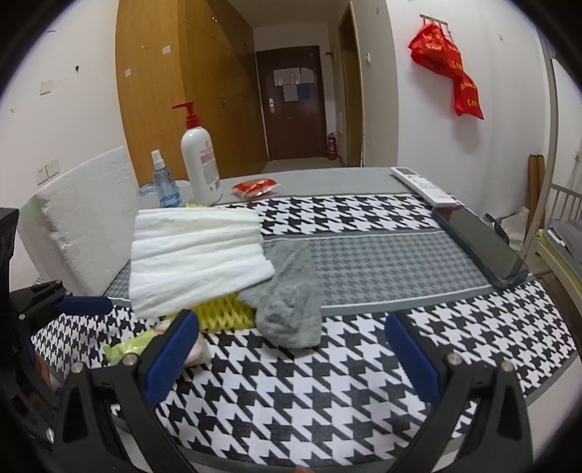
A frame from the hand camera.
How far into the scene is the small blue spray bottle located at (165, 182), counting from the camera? The small blue spray bottle located at (165, 182) sits about 39.2 cm away.
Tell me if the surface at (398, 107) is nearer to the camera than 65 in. yes
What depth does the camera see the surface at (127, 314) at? Approximately 18.5 cm.
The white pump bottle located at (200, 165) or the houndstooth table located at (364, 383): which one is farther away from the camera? The white pump bottle is further away.
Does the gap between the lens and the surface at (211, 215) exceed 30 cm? no
